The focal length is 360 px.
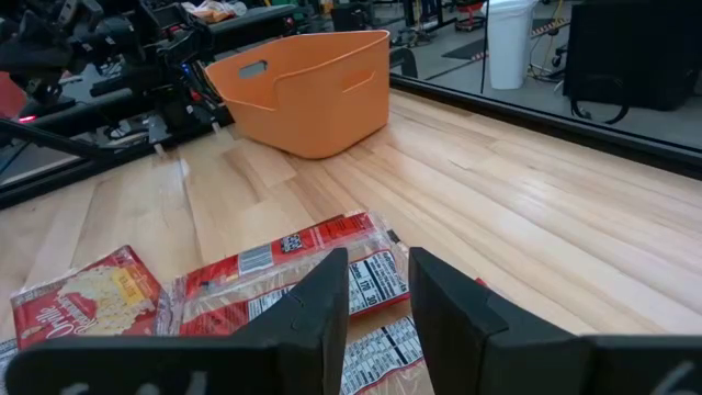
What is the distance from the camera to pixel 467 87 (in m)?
2.750

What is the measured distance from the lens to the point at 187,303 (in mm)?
264

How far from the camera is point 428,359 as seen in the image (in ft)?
0.286

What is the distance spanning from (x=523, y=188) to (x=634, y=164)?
0.104 metres

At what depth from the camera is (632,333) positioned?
0.664 feet

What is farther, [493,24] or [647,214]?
[493,24]

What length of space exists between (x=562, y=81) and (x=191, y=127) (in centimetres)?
272.7

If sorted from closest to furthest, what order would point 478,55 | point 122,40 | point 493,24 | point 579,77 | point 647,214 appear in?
point 647,214 → point 122,40 → point 579,77 → point 493,24 → point 478,55

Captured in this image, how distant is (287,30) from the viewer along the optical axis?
0.974 meters

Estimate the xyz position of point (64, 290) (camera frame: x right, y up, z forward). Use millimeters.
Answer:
(-261, -83, 323)

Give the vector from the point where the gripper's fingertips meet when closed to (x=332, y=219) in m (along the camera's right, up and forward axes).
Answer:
(-0.023, 0.001, 0.197)

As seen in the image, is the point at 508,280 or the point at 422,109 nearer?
the point at 508,280

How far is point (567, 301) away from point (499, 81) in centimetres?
277.1

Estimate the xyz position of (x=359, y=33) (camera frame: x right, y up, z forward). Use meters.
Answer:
(0.017, 0.239, 0.508)

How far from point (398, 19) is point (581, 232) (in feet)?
14.980

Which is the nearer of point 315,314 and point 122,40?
point 315,314

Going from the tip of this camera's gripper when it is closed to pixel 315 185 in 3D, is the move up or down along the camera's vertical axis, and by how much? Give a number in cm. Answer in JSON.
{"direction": "up", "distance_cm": 3.4}

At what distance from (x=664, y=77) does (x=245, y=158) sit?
224.0 centimetres

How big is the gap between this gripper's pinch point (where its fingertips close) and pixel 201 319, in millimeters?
187

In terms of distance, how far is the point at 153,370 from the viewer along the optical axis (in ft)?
0.115

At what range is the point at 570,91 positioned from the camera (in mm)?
2215

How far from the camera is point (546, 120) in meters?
0.395

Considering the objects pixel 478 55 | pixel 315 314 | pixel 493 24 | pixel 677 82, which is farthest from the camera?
pixel 478 55

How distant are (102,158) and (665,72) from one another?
241.2cm

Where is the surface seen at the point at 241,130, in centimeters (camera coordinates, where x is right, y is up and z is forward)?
(-17.5, 11.5, 58.7)

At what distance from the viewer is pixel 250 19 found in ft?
3.027

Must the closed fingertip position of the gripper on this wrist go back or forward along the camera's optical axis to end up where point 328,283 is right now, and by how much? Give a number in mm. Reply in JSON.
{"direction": "back", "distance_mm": 30}
